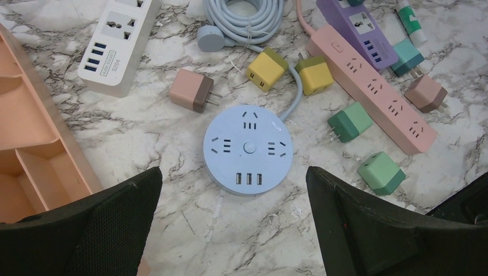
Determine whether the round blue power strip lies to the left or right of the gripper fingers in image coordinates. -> Right.
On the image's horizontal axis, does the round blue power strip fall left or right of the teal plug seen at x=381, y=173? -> Left.
